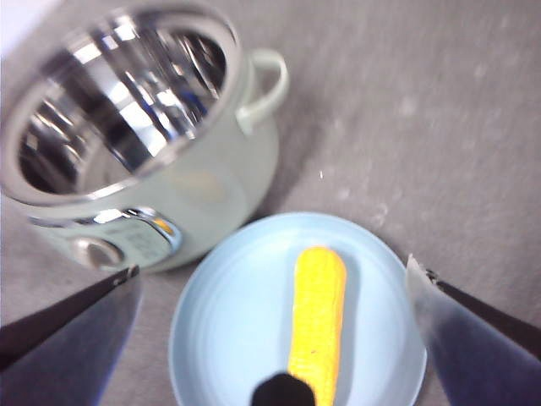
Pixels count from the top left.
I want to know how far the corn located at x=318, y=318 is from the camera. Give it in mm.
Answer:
About 277 mm.
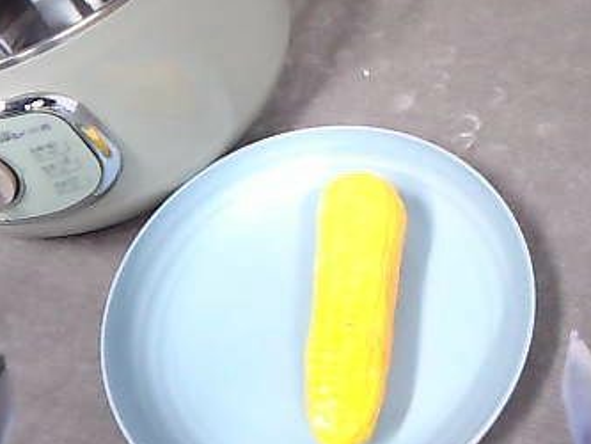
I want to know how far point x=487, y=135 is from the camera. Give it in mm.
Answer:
About 423 mm.
